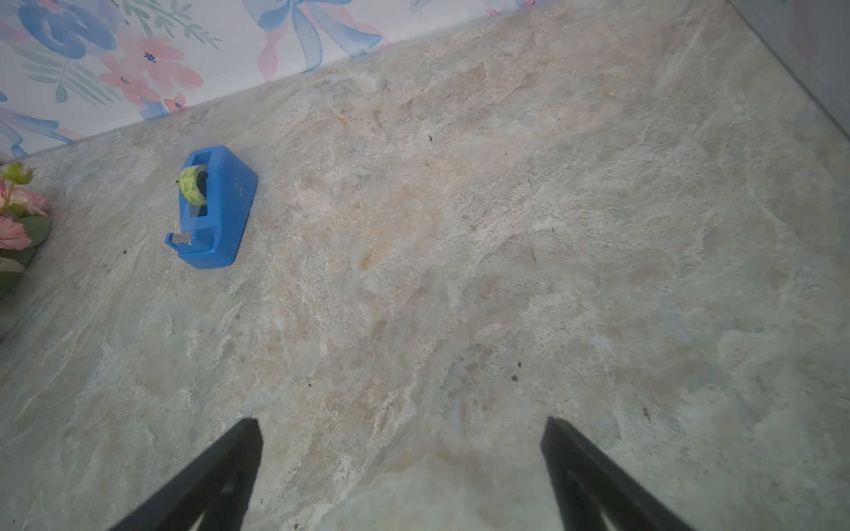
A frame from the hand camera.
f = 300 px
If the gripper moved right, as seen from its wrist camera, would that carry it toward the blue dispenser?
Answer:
no
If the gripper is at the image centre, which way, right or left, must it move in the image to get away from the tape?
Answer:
right
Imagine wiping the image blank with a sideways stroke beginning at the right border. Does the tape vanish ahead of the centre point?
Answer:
no
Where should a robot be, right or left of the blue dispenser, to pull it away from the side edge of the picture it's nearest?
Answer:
right
